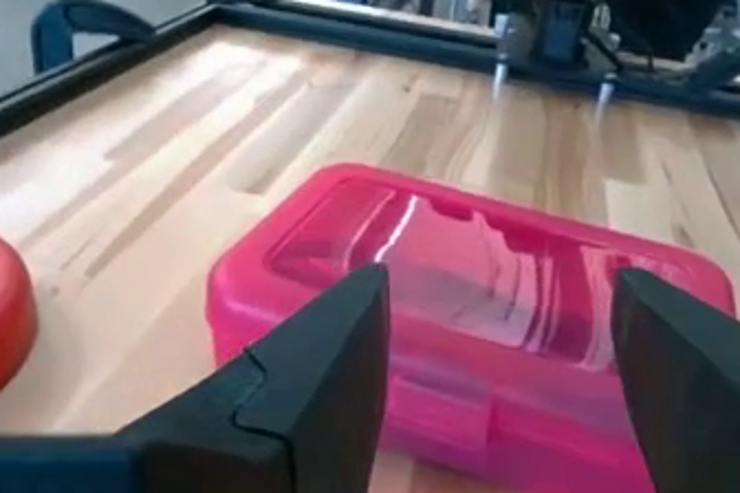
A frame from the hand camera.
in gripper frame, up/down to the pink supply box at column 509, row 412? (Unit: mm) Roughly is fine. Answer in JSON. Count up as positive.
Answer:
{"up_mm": -108}
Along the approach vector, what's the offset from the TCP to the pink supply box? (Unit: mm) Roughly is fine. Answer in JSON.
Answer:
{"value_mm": 112}
